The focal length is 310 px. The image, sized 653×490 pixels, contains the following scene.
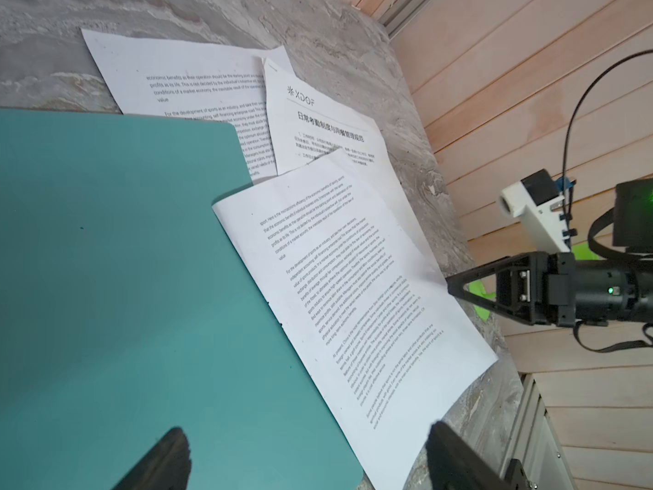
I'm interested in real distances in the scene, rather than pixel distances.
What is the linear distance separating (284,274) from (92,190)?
0.478 ft

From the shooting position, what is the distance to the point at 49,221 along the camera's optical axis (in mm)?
163

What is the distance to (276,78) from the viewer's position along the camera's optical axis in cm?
34.2

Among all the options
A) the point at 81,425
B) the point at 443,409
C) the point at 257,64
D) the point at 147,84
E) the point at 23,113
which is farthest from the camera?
the point at 443,409

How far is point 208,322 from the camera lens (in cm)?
20.7

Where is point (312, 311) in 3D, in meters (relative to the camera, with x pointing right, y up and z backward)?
(-0.013, -0.058, -0.277)

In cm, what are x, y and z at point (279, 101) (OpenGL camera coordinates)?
(-5.1, 14.1, -33.3)

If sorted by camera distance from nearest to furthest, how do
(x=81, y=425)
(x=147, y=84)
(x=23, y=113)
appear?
(x=81, y=425)
(x=23, y=113)
(x=147, y=84)

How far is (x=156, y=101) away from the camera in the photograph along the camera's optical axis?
0.23 m

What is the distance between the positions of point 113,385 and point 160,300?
0.167ft

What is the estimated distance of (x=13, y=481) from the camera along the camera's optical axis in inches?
4.87

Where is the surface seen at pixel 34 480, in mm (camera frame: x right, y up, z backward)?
(-134, -101, -128)

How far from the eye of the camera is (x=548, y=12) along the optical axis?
53.2 centimetres

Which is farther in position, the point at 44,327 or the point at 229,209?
the point at 229,209

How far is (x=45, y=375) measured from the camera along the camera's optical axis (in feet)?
0.47

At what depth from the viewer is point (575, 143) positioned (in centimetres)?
54.2

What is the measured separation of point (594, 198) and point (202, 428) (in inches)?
25.82

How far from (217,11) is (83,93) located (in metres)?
0.17

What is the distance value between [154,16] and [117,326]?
0.24 meters

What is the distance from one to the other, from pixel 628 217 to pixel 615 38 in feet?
1.13

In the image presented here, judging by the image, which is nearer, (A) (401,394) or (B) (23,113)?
(B) (23,113)

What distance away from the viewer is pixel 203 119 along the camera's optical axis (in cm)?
25.9
